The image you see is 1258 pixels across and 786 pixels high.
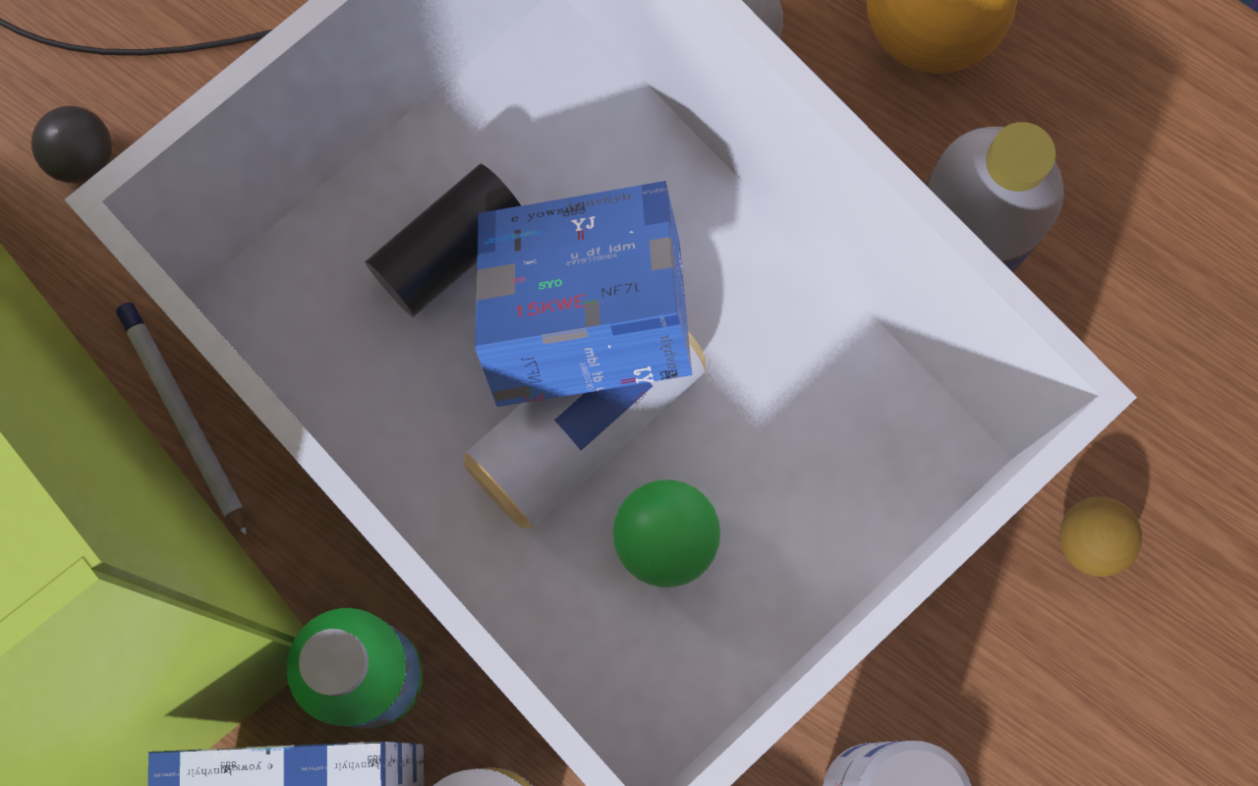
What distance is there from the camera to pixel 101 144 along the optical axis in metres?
0.94

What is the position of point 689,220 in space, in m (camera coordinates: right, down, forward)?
(0.034, -0.098, 0.961)

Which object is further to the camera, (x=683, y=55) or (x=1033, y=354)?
(x=683, y=55)

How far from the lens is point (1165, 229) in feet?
3.17

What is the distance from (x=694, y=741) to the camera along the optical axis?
90.1 cm

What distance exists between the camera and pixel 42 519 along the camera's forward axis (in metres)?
0.51

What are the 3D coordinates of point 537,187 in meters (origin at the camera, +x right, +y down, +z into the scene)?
(-0.052, -0.117, 0.964)

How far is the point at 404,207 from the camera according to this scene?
960mm

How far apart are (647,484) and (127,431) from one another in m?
0.26

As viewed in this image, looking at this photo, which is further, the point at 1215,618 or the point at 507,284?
the point at 1215,618

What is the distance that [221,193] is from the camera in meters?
0.87

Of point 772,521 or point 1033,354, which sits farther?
point 772,521

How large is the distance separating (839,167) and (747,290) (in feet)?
0.46

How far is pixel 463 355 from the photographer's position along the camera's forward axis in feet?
3.09

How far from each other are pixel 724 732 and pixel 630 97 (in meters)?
0.36

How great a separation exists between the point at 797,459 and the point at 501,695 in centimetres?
20.5

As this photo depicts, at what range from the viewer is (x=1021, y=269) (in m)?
0.96
